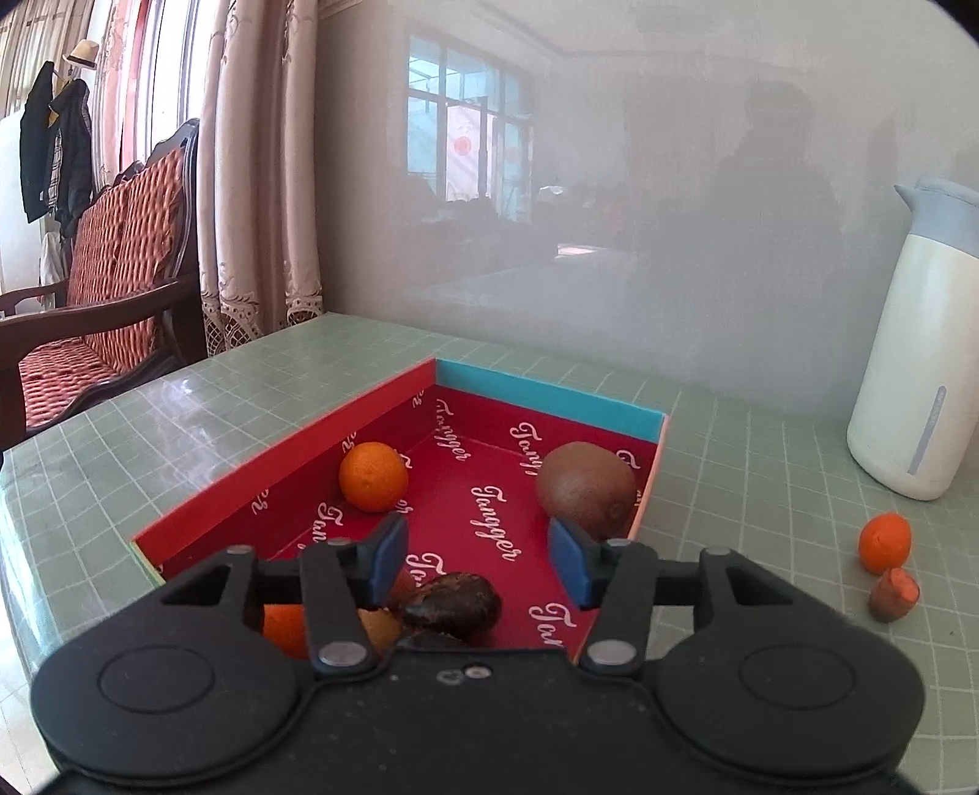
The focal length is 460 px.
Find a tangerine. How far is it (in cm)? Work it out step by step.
Position in the image: (372, 470)
Edge pixels: (373, 441), (373, 512)
Span in the image = 512 - 441 = 71 px
Real span ~ 3.9 cm
Distance = focal length * real span / span in the image = 460 * 3.9 / 71 = 25.3 cm
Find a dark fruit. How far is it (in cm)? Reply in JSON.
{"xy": [460, 605], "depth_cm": 16.4}
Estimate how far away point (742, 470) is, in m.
0.299
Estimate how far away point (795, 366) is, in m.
0.384
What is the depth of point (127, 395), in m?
0.369
